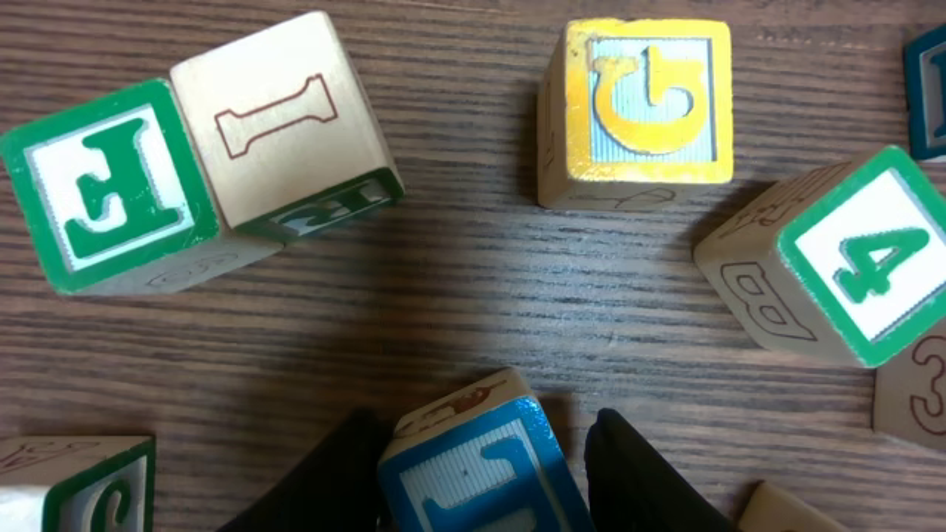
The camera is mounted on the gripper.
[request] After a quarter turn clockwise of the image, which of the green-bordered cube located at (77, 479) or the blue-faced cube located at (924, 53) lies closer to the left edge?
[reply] The green-bordered cube.
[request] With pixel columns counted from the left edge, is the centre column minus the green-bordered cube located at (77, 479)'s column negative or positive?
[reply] Positive.
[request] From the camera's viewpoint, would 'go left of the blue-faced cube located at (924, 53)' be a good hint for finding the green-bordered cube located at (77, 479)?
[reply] Yes.
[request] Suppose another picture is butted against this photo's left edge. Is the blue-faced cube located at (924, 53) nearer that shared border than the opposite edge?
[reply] No.
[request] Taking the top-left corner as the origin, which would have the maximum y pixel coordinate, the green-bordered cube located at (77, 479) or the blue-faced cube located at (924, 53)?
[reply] The green-bordered cube.
